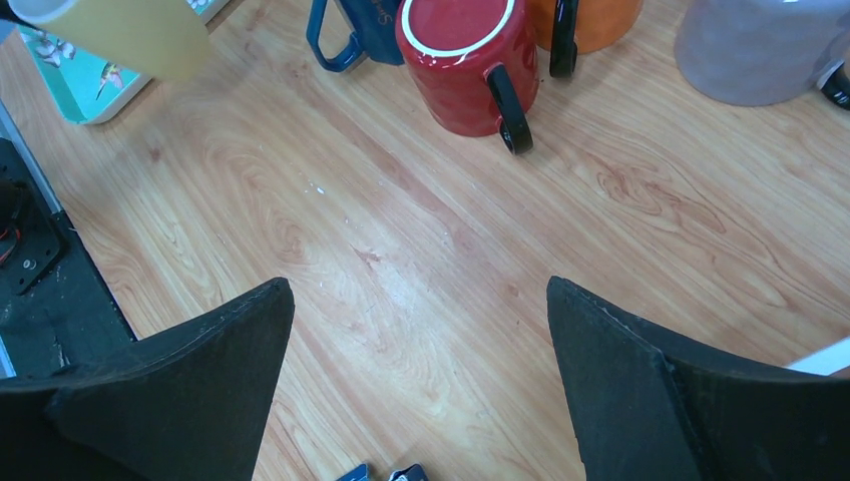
### Would someone who claims the yellow mug at (145, 34) lies left of the image centre be mistaken?
no

### To find the handle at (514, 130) in the image after spotting the yellow mug at (145, 34), should I look left or right?
right

### With image rows numbered from the top starting at zero, is the row number of the red mug at (467, 45) larger than that of the handle?
no

